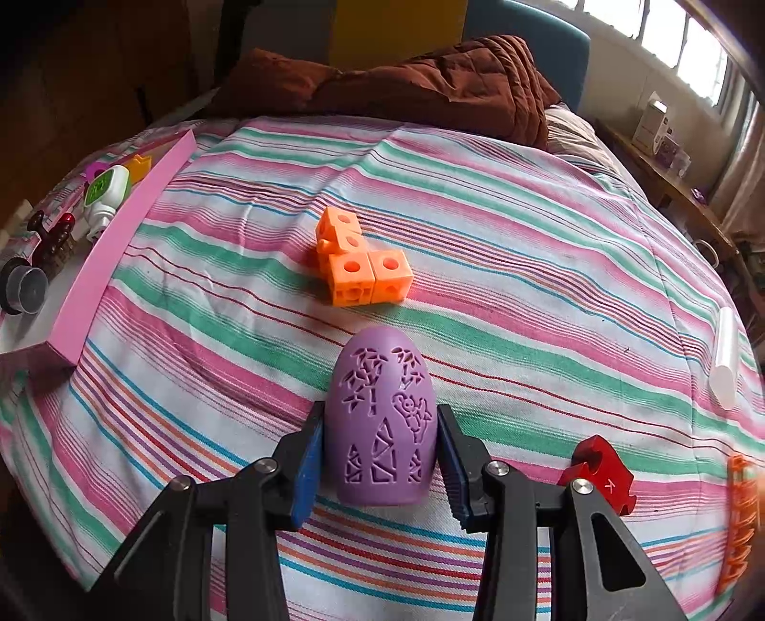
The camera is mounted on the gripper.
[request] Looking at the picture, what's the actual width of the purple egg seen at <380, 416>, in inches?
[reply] Around 1.6 in.
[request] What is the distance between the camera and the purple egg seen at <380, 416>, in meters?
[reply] Around 0.097 m.
